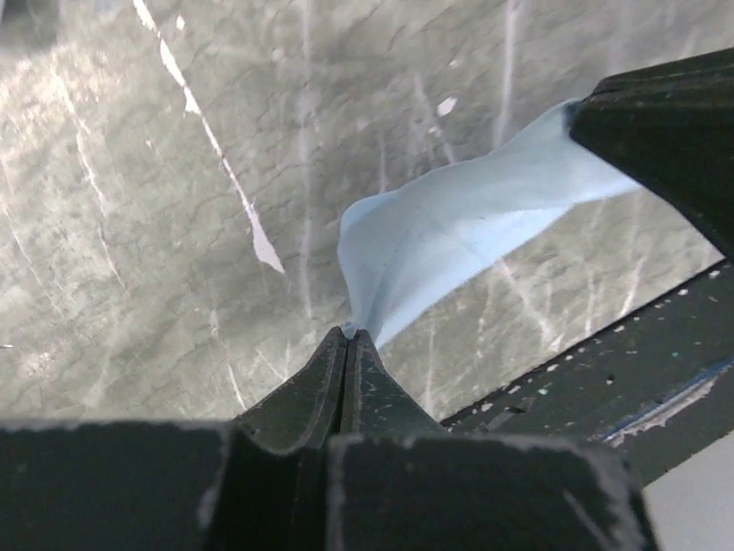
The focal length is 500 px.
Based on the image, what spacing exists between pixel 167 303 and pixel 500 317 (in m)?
0.143

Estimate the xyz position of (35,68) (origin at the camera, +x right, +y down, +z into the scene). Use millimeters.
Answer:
(-101, -63, 150)

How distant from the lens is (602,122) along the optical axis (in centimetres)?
10.5

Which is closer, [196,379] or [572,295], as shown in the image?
[196,379]

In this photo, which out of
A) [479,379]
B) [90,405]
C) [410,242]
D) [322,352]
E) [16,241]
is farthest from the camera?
[479,379]

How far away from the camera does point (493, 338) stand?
232mm

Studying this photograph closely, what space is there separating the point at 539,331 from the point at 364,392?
167 mm

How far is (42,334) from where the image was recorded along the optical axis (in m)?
0.175

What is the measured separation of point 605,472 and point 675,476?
338 mm

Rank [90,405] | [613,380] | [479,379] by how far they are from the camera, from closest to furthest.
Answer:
1. [90,405]
2. [479,379]
3. [613,380]

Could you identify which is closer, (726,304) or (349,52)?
(349,52)

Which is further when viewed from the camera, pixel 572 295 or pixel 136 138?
pixel 572 295

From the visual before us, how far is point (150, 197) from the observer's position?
0.171 metres

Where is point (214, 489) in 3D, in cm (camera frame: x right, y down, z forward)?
(-1.0, 1.4, 3.3)

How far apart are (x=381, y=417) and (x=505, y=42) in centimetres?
16.4

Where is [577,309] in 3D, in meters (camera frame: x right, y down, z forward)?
(0.103, 0.017, 0.241)

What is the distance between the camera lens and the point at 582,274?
0.771 feet

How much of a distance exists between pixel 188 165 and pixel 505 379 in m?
0.172

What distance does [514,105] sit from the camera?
19.8 centimetres

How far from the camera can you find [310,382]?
9.9 cm

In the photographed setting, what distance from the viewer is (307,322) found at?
0.663ft

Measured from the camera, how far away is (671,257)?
24.8cm

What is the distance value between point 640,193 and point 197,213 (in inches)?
7.73
